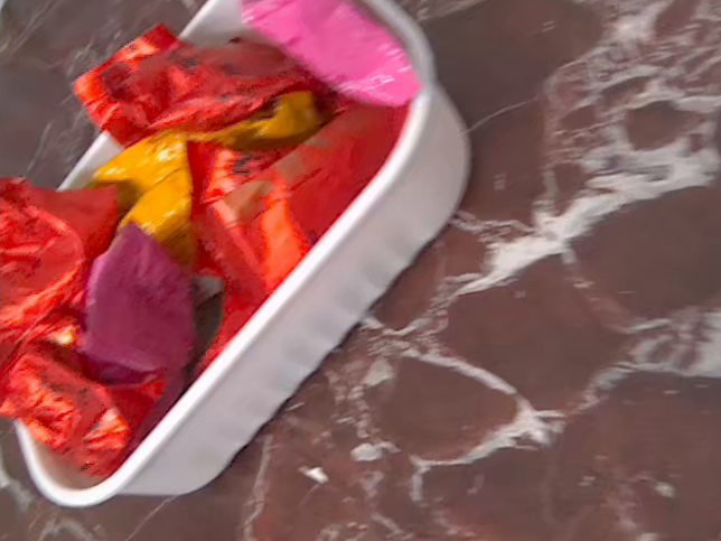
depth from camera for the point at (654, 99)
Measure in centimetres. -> Roughly 30 cm.
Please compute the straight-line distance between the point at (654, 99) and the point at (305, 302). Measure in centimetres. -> Roughly 16 cm.
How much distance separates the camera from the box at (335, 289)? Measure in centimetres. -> Roughly 31 cm.
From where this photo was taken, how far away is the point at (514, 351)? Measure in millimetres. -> Roughly 301 mm.
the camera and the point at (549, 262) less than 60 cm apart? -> Yes.
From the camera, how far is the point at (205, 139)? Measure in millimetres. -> Roughly 327 mm.
